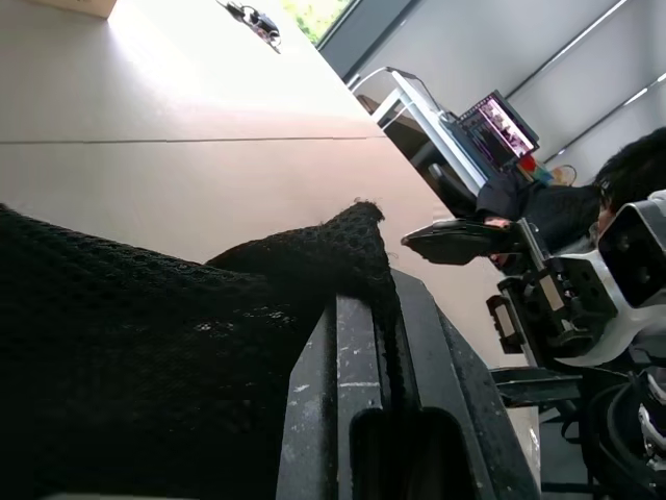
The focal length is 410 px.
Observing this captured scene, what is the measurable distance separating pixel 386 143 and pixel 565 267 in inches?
20.19

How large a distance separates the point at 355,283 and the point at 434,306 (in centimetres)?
1.5

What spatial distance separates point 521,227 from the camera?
24.5cm

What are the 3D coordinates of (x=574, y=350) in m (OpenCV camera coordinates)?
(0.125, 0.051, 0.211)

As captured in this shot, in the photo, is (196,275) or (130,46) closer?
(196,275)

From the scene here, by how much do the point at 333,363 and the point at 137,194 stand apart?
0.202 metres

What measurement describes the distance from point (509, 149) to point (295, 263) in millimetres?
1803

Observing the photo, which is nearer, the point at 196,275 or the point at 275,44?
the point at 196,275

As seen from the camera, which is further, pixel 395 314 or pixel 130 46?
pixel 130 46

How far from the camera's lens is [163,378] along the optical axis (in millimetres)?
104

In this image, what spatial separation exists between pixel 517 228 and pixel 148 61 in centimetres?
29.1

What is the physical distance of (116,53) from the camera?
0.291 meters

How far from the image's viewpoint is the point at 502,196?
3.548ft

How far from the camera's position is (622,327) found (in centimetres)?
20.4

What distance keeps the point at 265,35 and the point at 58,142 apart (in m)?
0.406

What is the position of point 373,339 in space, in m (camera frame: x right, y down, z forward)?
(0.007, 0.015, 0.071)

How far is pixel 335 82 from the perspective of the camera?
0.660 m

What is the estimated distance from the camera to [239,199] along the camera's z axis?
11.61 inches

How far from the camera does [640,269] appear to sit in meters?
0.194

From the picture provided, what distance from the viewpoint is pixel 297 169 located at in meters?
0.387

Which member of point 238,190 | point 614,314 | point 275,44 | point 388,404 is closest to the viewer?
point 388,404

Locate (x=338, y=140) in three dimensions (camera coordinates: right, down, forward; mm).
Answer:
(9, -139, 516)

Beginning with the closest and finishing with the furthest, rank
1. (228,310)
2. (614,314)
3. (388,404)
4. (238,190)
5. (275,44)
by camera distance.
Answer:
(388,404) < (228,310) < (614,314) < (238,190) < (275,44)
